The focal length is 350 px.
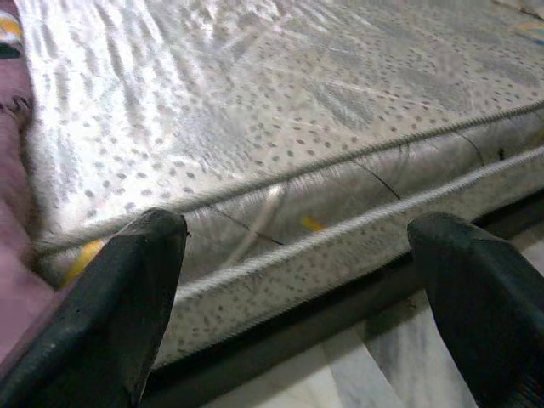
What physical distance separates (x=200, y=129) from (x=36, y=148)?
0.469 feet

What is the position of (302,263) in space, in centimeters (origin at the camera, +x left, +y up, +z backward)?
(-2.9, -6.4, -35.2)

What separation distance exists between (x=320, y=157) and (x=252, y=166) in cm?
6.7

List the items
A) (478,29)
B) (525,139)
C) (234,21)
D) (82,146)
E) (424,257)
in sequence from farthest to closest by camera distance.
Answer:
(478,29), (234,21), (525,139), (82,146), (424,257)

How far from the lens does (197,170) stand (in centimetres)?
30.2

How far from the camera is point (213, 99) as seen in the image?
380 mm

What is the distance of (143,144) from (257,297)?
0.188m

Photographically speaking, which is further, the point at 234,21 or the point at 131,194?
the point at 234,21

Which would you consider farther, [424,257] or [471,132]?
[471,132]

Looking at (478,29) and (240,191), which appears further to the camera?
(478,29)

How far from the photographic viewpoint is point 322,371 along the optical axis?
607 millimetres

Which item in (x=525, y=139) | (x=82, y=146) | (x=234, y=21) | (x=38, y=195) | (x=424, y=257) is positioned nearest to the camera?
(x=424, y=257)

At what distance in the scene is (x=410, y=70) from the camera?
47.8 cm

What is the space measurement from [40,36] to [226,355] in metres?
0.468

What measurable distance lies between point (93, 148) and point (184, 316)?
171 millimetres

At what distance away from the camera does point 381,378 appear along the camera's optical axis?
61.1cm

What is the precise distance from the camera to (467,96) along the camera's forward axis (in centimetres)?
44.6

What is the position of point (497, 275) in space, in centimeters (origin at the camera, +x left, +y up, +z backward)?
(-4.2, -1.4, -6.6)

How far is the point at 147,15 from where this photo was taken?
20.65 inches

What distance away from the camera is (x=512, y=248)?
7.2 centimetres

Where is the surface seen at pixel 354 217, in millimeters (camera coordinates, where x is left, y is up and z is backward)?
(-81, -17, -349)

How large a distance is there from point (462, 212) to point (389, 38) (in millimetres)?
291

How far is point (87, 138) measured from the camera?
1.041ft
